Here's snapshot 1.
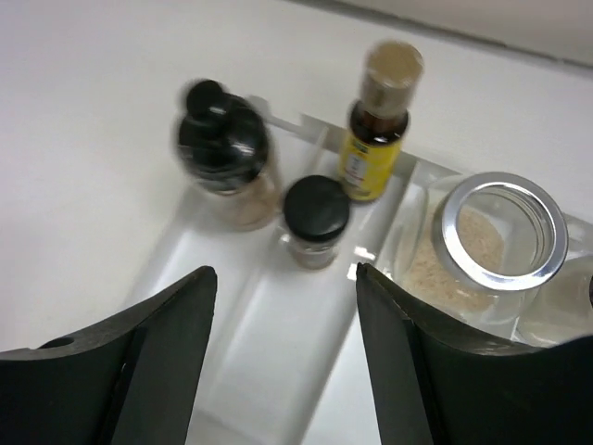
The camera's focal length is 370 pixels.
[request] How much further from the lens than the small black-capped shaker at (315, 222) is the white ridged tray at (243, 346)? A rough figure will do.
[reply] about 3 inches
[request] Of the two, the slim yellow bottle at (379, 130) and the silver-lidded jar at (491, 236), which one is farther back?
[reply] the silver-lidded jar
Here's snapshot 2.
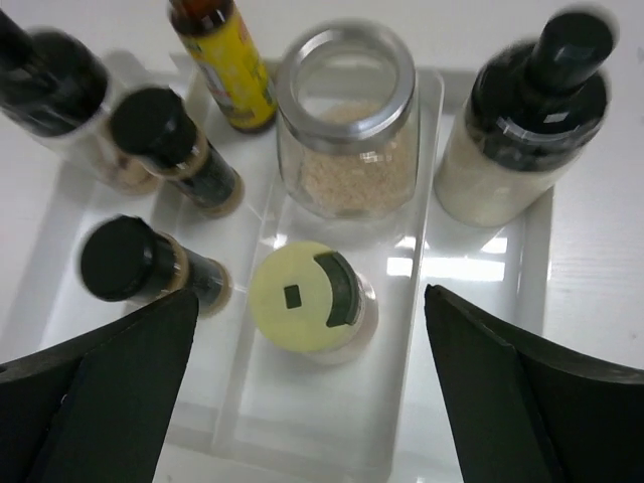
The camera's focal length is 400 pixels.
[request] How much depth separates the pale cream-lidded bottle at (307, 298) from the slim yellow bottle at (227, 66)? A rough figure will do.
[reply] about 3 inches
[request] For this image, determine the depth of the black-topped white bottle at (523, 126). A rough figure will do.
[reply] about 7 inches
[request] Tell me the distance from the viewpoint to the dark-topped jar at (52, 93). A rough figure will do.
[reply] about 8 inches
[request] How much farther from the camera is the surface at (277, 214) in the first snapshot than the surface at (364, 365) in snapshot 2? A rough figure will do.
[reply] 2 inches
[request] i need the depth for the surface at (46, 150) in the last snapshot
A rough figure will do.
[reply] about 13 inches
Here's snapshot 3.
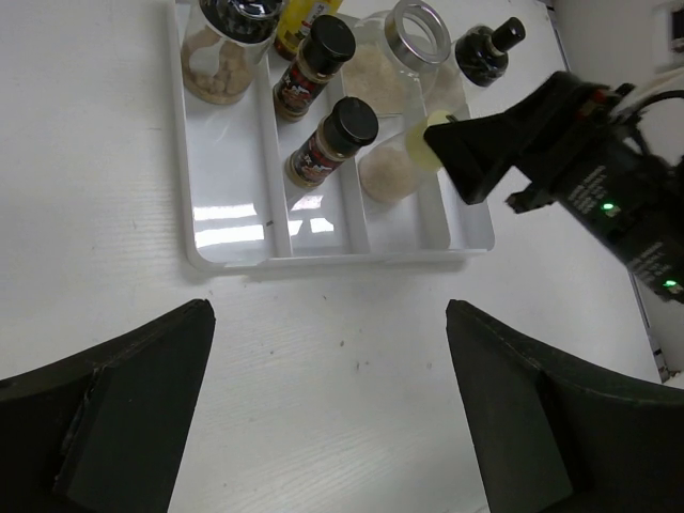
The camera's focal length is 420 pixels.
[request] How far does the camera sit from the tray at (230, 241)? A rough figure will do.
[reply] about 14 inches
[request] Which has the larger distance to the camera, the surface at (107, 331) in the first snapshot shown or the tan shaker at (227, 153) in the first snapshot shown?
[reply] the tan shaker at (227, 153) in the first snapshot shown
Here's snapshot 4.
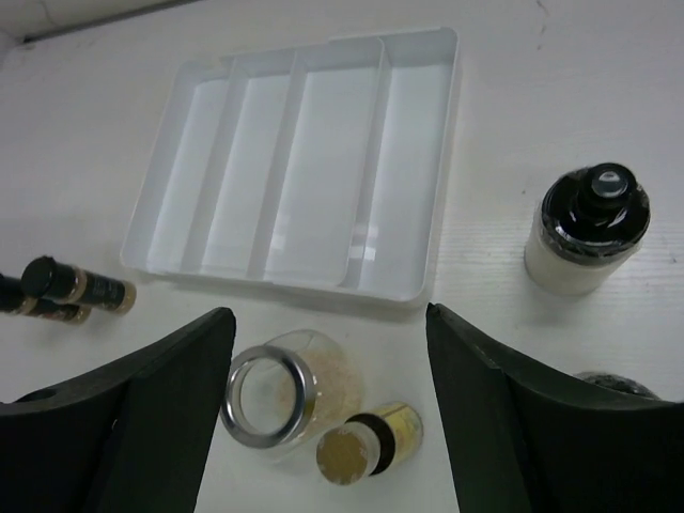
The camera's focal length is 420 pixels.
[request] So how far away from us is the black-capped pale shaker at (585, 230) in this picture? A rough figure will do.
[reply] about 10 inches
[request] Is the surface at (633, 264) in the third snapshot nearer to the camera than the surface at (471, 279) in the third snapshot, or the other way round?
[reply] the surface at (633, 264) in the third snapshot
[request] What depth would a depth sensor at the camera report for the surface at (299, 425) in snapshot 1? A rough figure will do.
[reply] about 11 inches
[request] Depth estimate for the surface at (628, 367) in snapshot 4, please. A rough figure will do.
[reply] about 12 inches
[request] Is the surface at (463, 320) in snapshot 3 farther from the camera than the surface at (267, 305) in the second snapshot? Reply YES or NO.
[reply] NO
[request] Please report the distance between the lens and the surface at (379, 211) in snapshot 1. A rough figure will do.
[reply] about 12 inches
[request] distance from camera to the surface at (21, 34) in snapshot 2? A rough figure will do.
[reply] about 8 inches
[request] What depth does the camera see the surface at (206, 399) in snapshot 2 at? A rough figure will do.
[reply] about 10 inches
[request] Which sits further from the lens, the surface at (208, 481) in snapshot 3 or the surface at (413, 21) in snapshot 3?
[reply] the surface at (413, 21) in snapshot 3
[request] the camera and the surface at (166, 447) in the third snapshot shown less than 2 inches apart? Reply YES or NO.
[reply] NO
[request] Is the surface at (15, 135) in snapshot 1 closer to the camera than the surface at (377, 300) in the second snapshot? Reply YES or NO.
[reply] NO
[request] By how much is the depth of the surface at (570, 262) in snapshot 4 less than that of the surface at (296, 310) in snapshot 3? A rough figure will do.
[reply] 5 inches
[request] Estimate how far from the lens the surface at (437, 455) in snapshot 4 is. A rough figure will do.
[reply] about 13 inches
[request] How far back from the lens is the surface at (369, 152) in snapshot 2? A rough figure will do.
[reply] about 8 inches
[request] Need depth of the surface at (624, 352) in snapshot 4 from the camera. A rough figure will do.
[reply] about 12 inches
